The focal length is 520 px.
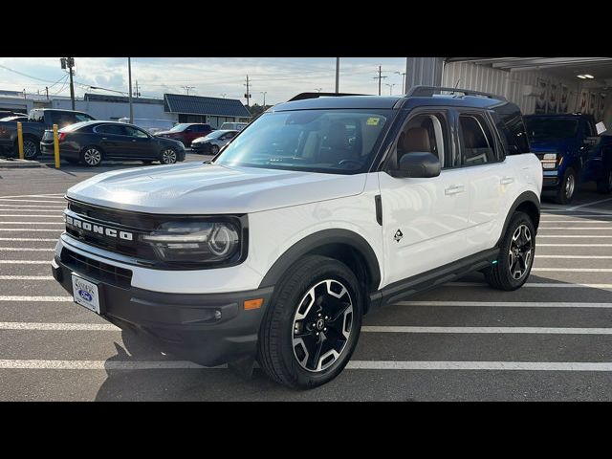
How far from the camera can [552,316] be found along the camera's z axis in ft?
15.1

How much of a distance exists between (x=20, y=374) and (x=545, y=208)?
10047mm

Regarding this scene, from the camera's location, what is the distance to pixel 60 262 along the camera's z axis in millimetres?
3354

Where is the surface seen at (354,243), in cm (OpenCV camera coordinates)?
(30, 9, 327)

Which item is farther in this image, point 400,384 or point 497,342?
point 497,342

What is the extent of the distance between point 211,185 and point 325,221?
2.29ft

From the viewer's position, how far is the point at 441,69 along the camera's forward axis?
12.9m

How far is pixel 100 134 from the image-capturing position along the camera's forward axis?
673 inches

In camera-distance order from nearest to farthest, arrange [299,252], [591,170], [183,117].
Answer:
[299,252] → [591,170] → [183,117]

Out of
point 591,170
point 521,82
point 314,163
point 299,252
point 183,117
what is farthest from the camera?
point 183,117

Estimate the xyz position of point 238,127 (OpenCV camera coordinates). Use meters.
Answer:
(-4.36, -6.58, 33.62)

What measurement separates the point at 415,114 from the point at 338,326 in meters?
1.70

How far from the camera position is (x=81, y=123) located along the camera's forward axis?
17.2 m

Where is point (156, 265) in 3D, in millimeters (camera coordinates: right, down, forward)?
(-788, 189, 2740)

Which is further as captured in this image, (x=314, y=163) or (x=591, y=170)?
(x=591, y=170)

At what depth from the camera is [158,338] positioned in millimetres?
2744

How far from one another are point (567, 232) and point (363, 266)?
617 cm

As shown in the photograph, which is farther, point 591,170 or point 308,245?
point 591,170

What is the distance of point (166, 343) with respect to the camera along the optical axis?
2752mm

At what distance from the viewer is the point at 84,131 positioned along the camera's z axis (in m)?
16.8

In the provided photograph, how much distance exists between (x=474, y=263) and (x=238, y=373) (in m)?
2.47

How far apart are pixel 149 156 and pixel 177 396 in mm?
16013

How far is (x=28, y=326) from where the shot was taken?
4.15 m
